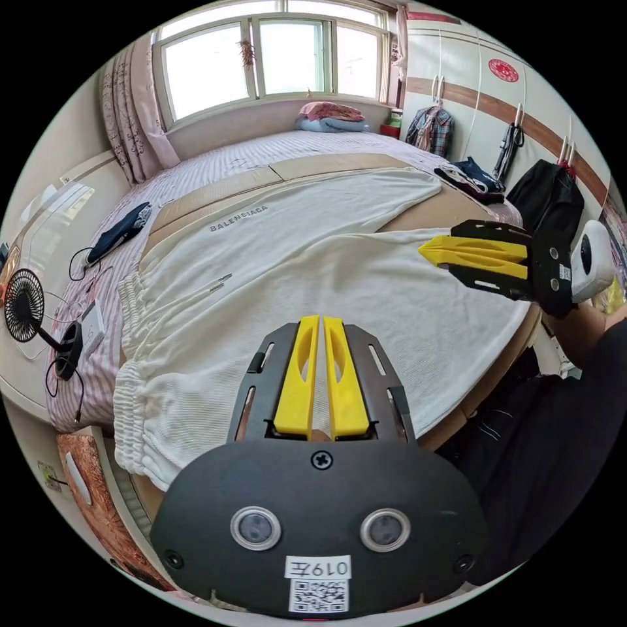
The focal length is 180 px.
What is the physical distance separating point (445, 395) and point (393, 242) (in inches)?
13.18

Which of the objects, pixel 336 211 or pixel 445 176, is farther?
pixel 445 176

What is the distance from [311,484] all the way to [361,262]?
1.209 feet

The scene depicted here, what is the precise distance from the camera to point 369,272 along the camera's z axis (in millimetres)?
350

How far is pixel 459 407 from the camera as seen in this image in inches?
8.64

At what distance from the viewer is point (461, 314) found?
0.295m

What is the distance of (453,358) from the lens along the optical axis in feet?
0.842

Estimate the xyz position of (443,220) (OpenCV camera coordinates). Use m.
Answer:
(0.409, -0.311, 0.452)

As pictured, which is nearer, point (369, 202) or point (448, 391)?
point (448, 391)

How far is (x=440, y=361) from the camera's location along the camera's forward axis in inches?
10.09

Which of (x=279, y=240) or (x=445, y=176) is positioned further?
(x=445, y=176)

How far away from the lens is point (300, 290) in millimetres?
332

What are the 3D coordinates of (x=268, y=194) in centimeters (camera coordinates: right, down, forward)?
(-16.2, -42.3, 53.3)

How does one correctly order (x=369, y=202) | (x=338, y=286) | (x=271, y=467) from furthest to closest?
(x=369, y=202) → (x=338, y=286) → (x=271, y=467)

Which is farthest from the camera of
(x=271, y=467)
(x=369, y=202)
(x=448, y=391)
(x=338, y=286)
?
(x=369, y=202)

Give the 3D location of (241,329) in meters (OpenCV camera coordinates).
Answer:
(-0.124, 0.019, 0.295)

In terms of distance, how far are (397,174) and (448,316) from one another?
27.87 inches

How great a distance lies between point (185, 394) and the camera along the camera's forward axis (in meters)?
0.234

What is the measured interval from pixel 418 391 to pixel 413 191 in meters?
0.701

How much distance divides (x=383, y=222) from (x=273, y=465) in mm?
520

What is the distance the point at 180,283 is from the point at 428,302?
0.522 metres

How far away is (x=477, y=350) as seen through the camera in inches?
10.23

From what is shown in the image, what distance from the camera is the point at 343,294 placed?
0.329 m
